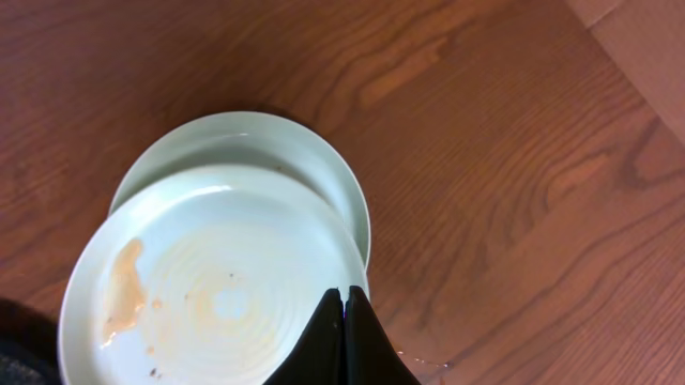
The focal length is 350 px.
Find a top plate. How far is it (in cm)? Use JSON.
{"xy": [212, 261], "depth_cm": 23.5}
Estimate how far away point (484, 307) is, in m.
0.296
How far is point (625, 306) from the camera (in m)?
0.320
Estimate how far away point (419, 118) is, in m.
0.324
